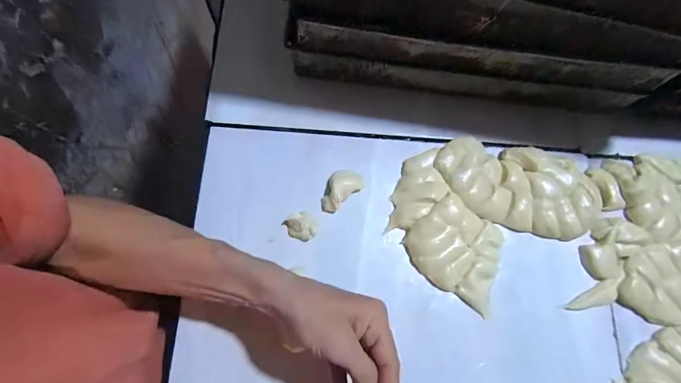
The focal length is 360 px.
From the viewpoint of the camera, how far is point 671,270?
0.44 metres

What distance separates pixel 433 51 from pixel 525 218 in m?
0.23

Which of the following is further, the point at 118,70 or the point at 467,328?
the point at 118,70

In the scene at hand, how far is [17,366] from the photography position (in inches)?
9.07

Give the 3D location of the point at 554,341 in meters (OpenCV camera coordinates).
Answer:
(0.242, 0.170, 0.412)

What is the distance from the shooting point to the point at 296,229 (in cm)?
41.8

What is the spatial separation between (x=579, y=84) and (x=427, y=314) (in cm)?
33.7

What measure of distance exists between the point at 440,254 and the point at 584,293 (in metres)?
0.18

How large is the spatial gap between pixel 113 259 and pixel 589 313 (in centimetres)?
50.1

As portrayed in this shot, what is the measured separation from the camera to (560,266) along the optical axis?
437mm

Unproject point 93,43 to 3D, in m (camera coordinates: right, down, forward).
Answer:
(-0.505, -0.302, 0.743)

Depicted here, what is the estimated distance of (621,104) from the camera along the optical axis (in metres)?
0.48

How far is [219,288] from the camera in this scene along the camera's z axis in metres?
0.31

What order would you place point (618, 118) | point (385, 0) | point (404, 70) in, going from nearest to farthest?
point (385, 0)
point (404, 70)
point (618, 118)

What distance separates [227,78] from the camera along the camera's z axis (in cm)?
54.0

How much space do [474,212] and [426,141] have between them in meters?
0.11

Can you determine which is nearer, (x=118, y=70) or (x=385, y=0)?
(x=385, y=0)

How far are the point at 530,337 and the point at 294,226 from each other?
0.30 m

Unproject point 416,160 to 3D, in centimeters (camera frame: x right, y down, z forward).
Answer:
(9.5, -3.9, 45.8)

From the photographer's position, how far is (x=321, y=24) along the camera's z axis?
1.239ft

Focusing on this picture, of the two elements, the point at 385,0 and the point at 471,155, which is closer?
the point at 385,0

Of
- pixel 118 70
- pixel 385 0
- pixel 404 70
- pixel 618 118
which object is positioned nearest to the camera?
pixel 385 0

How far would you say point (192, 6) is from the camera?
1.05 m
